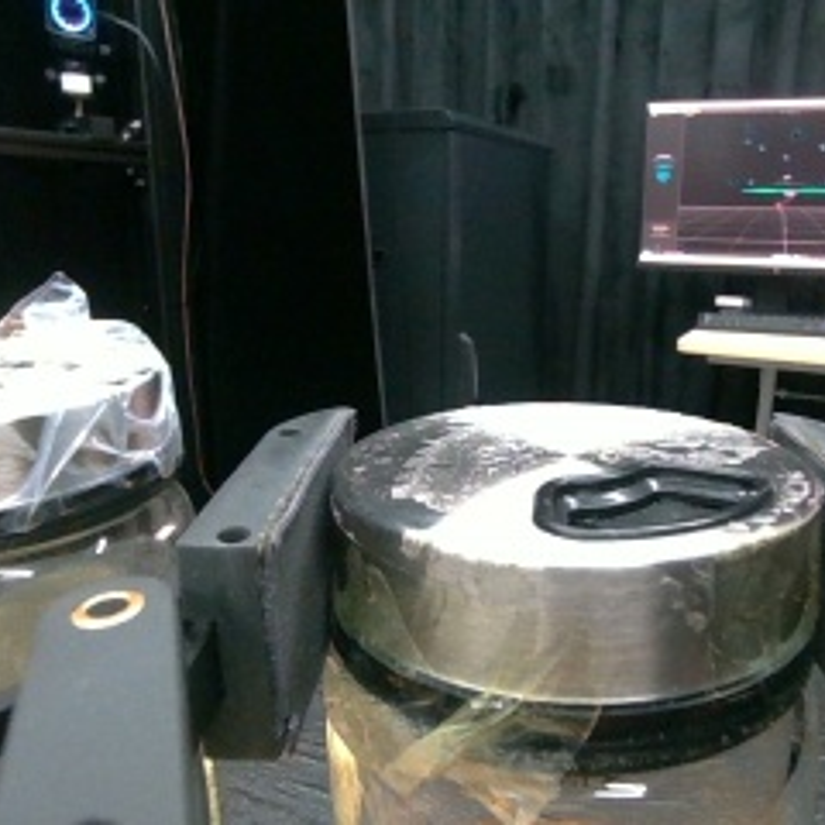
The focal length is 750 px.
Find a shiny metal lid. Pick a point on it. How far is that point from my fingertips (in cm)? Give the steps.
Where the fingertips would meet: pixel (553, 469), depth: about 11.2 cm
Shiny metal lid: pixel (579, 568), depth: about 6.6 cm
Ahead = object depth - fingertip depth = 6.6 - 11.2 = -4.6 cm
Right of the fingertips: about -0.1 cm
Down from the fingertips: about 0.5 cm
Distance = sqrt(ahead^2 + right^2 + down^2) = sqrt((-4.6)^2 + (-0.1)^2 + 0.5^2) = 4.6 cm
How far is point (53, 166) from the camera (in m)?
1.207
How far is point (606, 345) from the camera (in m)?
2.060
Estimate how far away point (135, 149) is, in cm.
130.9
